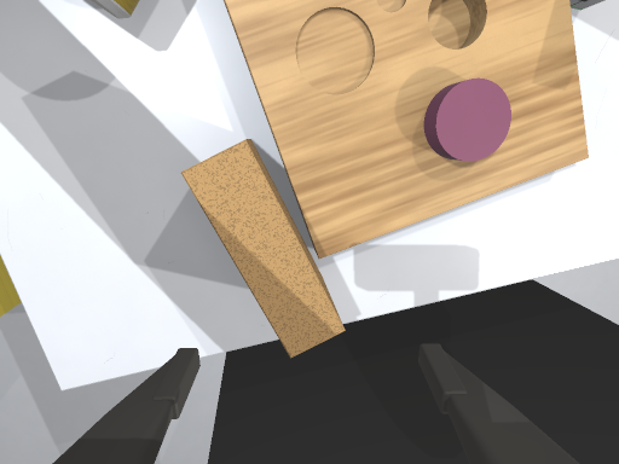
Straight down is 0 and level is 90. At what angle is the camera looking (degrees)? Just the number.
16
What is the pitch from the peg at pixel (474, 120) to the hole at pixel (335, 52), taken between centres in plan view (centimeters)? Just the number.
9
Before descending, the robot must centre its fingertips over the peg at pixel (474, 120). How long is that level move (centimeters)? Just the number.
14
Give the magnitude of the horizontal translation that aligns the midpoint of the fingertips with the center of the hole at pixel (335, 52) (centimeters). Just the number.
12
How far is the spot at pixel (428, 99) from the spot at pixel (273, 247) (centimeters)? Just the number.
14
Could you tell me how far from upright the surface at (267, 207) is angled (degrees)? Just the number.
90
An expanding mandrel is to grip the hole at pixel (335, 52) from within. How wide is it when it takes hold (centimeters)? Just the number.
5
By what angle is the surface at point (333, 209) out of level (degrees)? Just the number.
0
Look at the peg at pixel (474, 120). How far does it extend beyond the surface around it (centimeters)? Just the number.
2
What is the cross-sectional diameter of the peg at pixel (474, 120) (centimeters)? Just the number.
5
